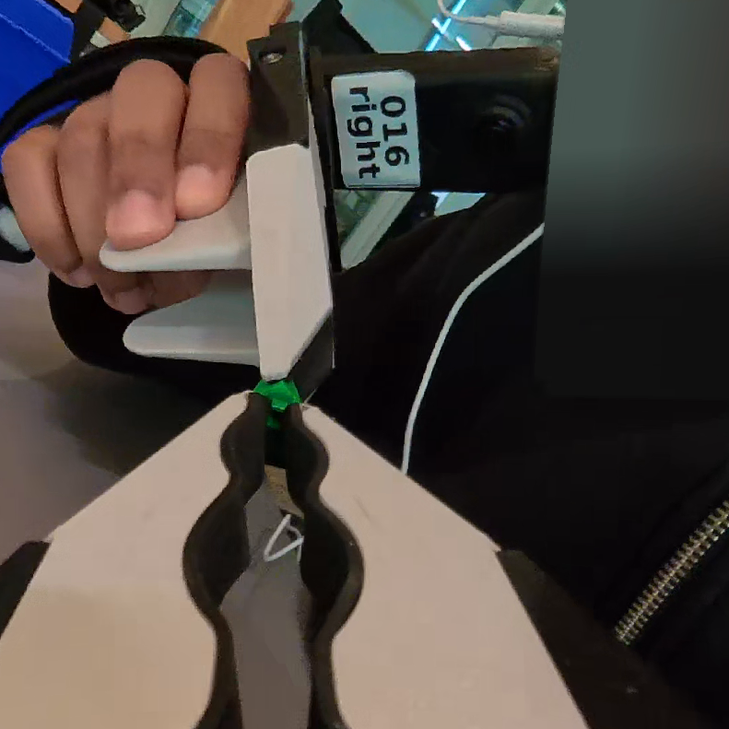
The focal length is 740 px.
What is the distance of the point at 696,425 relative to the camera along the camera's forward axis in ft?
0.788

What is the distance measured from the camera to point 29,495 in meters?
0.249

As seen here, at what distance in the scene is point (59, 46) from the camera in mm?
576

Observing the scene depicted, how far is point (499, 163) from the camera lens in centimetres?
28.0

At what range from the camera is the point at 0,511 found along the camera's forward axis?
0.231m
